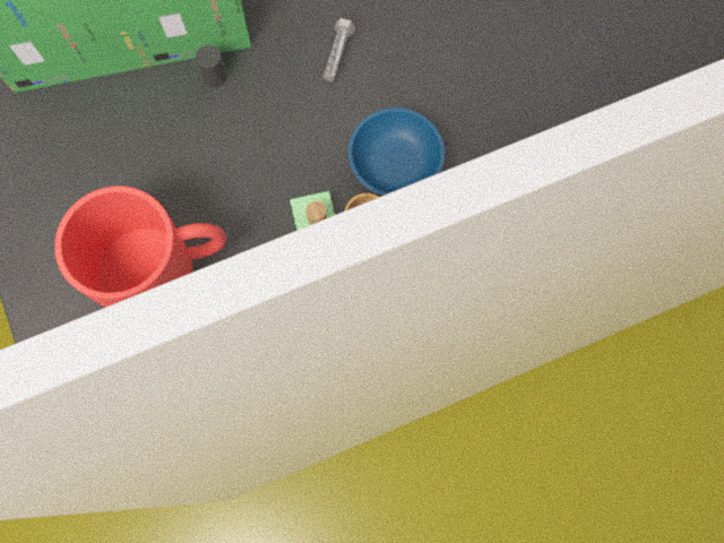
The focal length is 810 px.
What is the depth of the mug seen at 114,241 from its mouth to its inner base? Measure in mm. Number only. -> 81
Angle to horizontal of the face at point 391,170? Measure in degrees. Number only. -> 0
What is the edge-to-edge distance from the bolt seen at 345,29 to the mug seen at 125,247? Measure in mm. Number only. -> 174
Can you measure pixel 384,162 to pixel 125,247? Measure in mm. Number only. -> 228
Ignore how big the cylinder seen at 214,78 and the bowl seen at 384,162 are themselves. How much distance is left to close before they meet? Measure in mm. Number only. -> 128
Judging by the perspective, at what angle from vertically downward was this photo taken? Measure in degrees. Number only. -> 15
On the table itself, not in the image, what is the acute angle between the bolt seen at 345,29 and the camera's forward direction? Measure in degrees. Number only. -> 15
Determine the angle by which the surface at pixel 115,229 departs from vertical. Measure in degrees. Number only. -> 3
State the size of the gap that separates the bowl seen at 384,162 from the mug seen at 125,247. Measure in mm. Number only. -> 118
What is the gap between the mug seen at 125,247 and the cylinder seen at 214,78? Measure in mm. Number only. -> 134
